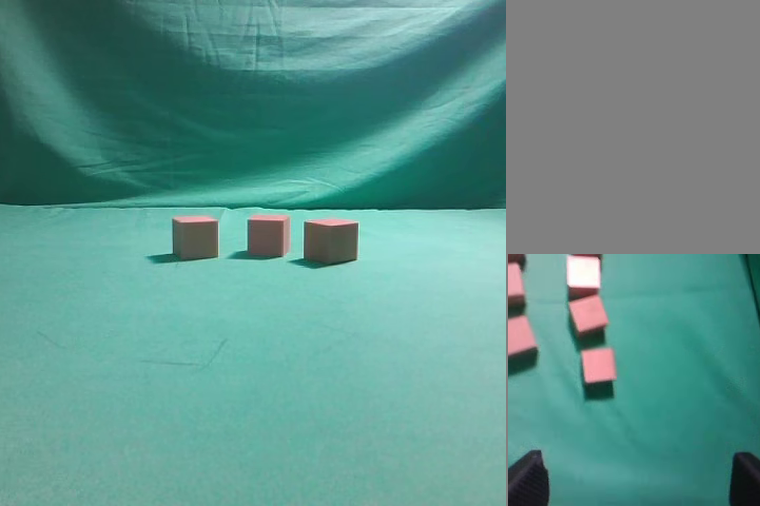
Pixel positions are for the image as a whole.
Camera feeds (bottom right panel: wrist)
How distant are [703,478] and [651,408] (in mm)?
91

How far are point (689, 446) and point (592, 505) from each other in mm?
114

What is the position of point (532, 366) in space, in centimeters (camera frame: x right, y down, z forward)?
(-10.0, -1.4, 33.0)

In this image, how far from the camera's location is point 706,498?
1.143 ft

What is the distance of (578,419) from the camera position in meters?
0.332

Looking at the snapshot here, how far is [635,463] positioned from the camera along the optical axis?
33.8 centimetres

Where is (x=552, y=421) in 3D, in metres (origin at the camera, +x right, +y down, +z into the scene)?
(-0.080, 0.040, 0.327)

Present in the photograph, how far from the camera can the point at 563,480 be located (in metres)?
0.322

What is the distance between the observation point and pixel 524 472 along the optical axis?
10.2cm

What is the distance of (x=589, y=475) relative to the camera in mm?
327

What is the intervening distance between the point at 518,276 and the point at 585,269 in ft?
0.207

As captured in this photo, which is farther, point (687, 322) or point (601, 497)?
point (687, 322)

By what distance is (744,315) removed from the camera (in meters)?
0.384

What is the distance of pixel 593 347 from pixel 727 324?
0.156 metres

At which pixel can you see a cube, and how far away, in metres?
(515, 335), 0.303 metres

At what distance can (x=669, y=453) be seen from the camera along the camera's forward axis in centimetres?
34.6

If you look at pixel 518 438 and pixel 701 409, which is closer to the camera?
pixel 518 438
